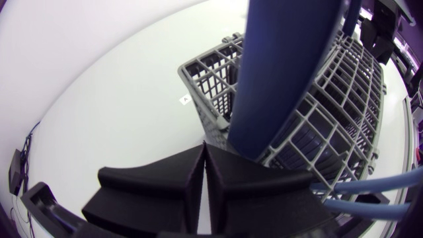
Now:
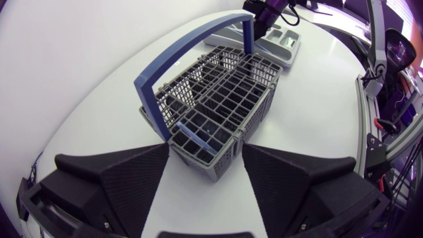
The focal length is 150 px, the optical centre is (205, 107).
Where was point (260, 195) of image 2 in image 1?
on the gripper
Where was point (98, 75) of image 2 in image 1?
[117, 35]
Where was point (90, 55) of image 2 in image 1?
[109, 9]
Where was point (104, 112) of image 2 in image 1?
[115, 80]
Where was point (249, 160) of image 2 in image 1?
on the gripper
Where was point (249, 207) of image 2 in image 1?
out of view
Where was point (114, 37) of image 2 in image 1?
out of view
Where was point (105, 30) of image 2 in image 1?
out of view
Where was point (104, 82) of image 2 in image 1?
[122, 44]
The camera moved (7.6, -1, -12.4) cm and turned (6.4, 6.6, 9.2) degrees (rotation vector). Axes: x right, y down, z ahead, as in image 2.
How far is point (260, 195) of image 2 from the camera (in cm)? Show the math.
Same point in image 1: it moves with the camera, so can't triangulate
Estimated depth ≈ 8.1 cm
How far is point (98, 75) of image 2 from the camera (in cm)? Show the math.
Same point in image 1: (117, 35)
Lens distortion: too large to triangulate
Estimated depth ≈ 51.3 cm
